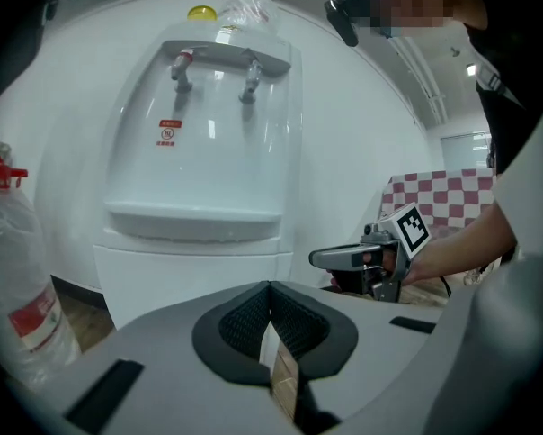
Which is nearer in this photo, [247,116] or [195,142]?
[195,142]

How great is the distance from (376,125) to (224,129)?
3.684 ft

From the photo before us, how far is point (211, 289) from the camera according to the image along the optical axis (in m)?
0.17

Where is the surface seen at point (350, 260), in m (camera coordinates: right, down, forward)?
(0.110, 0.060, 0.171)

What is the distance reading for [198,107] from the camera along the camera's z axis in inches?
6.15

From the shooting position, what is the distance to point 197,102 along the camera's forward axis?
154 mm

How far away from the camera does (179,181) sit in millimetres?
160

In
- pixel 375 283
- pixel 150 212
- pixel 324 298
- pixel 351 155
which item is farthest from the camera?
pixel 351 155

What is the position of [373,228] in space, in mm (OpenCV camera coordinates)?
(181, 19, 210)

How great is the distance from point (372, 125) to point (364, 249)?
103.6 centimetres

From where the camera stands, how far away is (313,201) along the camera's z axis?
55.7 centimetres

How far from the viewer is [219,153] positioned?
0.585 feet

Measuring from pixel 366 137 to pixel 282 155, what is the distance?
84.9cm

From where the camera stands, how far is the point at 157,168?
0.15 meters

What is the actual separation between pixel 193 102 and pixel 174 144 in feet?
0.25

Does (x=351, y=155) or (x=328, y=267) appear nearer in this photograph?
(x=328, y=267)

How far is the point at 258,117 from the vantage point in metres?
0.19

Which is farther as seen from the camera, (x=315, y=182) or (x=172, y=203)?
(x=315, y=182)

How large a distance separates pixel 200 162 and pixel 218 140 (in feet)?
0.14

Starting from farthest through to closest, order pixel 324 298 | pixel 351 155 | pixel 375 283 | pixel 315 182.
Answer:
1. pixel 351 155
2. pixel 315 182
3. pixel 375 283
4. pixel 324 298

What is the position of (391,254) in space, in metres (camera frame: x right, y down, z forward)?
(0.181, 0.056, 0.163)

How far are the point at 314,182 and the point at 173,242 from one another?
0.54 m

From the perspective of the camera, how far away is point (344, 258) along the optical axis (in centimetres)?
17.4
